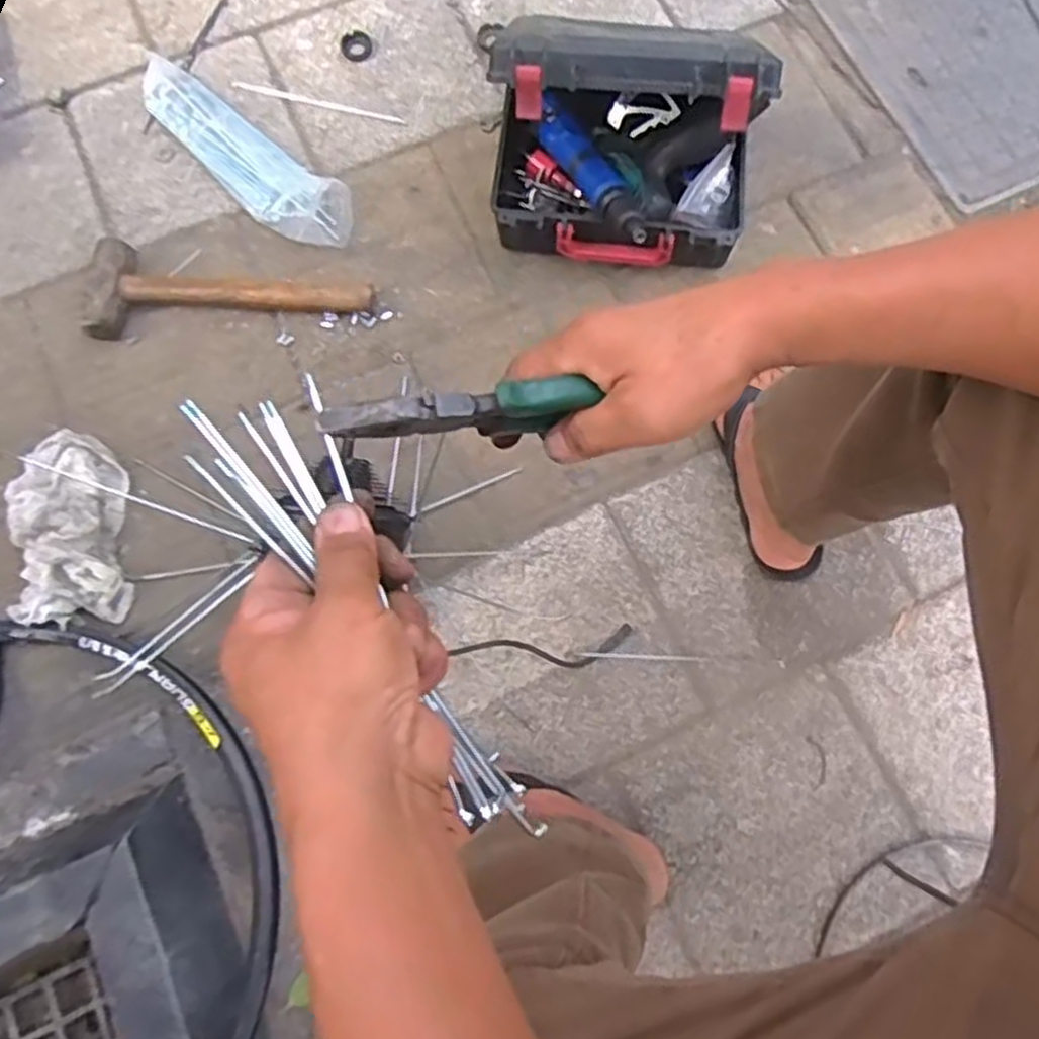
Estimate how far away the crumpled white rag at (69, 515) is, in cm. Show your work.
Opposite edges: (58, 431), (67, 624)
Actual size parallel to the image plane ~ 19.8 cm
Apparent size = sqrt((67 - 58)**2 + (624 - 431)**2) = 193 px
Focal length ~ 800 px
Distance = focal length * actual size / apparent size = 800 * 19.8 / 193 = 82.1 cm
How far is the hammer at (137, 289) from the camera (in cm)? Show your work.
Opposite edges: (90, 258), (373, 312)
Actual size parallel to the image plane ~ 32.4 cm
Apparent size = sqrt((373 - 90)**2 + (312 - 258)**2) = 288 px
Distance = focal length * actual size / apparent size = 800 * 32.4 / 288 = 90.0 cm
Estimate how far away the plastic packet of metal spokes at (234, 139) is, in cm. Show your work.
Opposite edges: (141, 86), (350, 238)
Actual size parallel to the image plane ~ 30.9 cm
Apparent size = sqrt((350 - 141)**2 + (238 - 86)**2) = 258 px
Distance = focal length * actual size / apparent size = 800 * 30.9 / 258 = 95.8 cm
